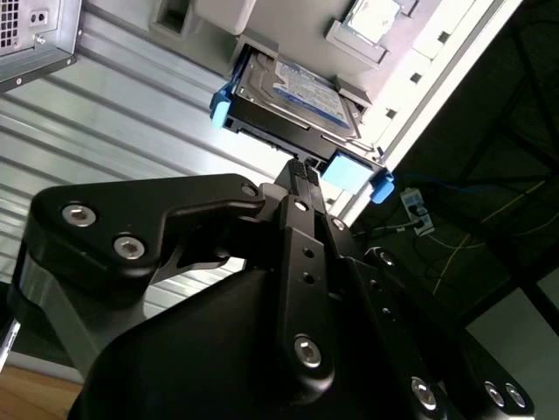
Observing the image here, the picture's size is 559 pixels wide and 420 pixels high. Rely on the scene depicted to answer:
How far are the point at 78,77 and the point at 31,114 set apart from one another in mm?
72

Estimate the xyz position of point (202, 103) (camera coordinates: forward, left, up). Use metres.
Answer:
(0.352, 0.078, 0.107)

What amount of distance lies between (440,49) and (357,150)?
7.28 inches

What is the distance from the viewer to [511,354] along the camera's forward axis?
4.918 ft

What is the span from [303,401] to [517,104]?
1.40m

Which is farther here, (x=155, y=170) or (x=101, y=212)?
(x=155, y=170)

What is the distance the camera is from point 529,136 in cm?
120.6

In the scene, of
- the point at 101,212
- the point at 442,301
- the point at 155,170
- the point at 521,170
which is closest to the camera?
the point at 101,212

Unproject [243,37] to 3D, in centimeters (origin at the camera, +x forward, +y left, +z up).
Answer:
(27.3, 2.8, 13.6)

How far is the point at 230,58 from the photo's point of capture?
322 millimetres

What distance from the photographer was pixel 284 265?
0.09 metres

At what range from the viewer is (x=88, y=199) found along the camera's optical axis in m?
0.08

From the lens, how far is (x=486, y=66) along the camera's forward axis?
42.78 inches

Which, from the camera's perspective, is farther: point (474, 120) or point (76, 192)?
point (474, 120)

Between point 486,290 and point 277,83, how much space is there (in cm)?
176.4

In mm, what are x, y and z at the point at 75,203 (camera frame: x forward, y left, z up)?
(75, 44, 1)

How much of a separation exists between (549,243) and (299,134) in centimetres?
172.2

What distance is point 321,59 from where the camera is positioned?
1.037 ft

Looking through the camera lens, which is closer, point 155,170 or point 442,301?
point 155,170

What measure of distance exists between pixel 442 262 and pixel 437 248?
8.5 cm

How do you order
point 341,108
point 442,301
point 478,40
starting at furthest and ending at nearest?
point 442,301, point 478,40, point 341,108

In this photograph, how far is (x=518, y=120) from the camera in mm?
1178

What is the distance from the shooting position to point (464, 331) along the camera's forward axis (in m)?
0.10
